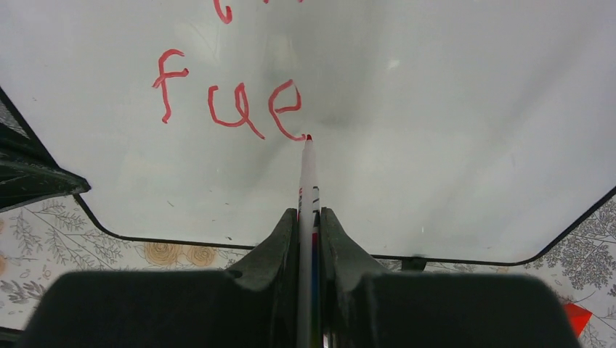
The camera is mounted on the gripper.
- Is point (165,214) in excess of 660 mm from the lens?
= No.
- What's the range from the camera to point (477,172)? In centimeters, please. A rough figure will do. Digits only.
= 22
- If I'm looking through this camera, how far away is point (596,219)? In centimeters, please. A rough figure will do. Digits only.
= 34
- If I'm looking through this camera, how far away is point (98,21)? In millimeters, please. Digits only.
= 156
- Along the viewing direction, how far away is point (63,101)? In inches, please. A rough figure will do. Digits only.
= 8
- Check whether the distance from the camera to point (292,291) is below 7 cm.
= No.
